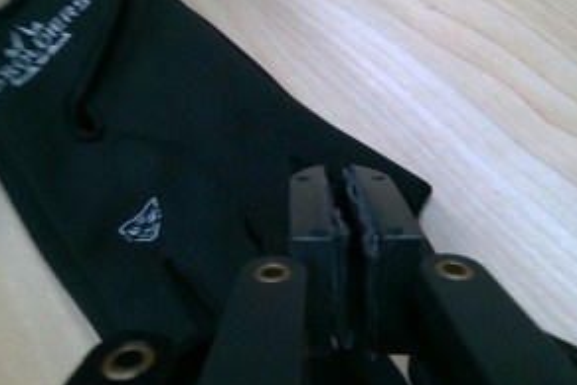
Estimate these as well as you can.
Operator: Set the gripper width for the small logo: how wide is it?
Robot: Around 1.6 cm
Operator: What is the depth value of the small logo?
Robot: Around 16.7 cm
